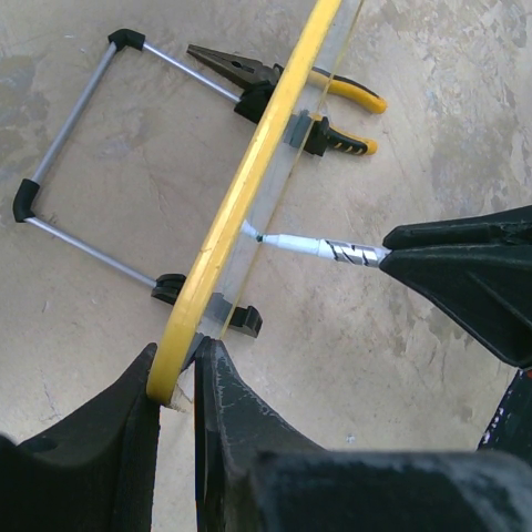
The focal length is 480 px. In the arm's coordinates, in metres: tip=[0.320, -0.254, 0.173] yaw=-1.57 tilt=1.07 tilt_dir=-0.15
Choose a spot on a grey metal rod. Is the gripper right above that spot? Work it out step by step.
Grey metal rod: at (58, 143)
Spot straight below the gripper: (128, 360)
Offset right in the picture ≈ -0.052 m
Offset up in the picture ≈ 0.136 m
Picture right, in the arm's axes = (cos(yaw), sin(yaw)) = (cos(-1.57), sin(-1.57)) = (0.001, -1.000)
Picture up, in the arm's axes = (-sin(yaw), cos(yaw)) = (1.000, 0.001)
Move = offset right × picture right + offset up × picture up = -0.052 × (0.001, -1.000) + 0.136 × (1.000, 0.001) = (0.136, 0.052) m
Goal = tip + move = (0.320, -0.254) + (0.136, 0.052) = (0.456, -0.202) m
Length of the move = √(0.136² + 0.052²) = 0.146 m
Lined up (within 0.02 m)? 0.146 ≥ 0.02, so no
